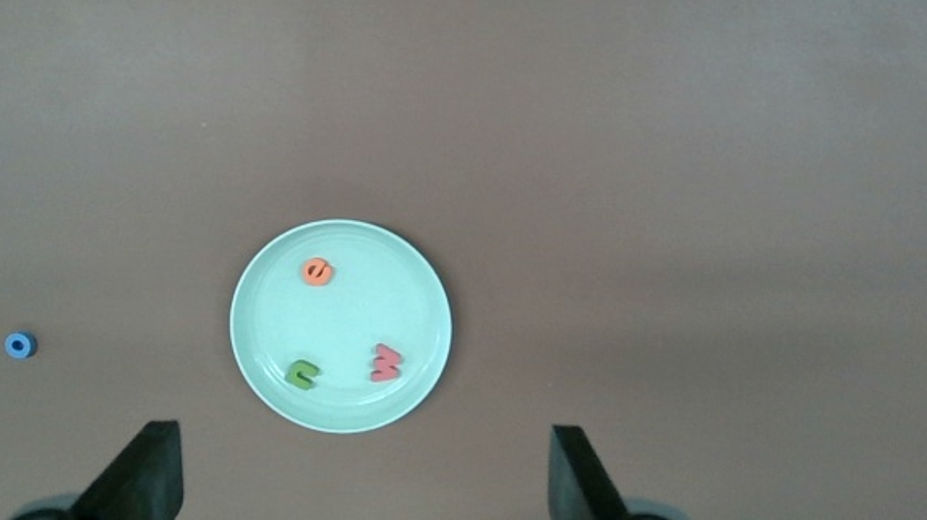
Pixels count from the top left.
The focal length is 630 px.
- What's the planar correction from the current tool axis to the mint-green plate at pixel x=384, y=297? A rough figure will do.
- left 1 centimeter; down 7 centimeters
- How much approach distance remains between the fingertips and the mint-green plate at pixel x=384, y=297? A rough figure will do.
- 41 centimeters
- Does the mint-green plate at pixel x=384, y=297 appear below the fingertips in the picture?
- no
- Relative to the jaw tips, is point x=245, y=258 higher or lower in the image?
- higher
